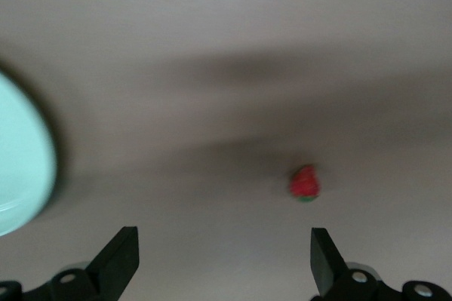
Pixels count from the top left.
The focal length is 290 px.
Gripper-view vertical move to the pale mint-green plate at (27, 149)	up
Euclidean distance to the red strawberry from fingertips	15.6 cm
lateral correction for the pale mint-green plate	left
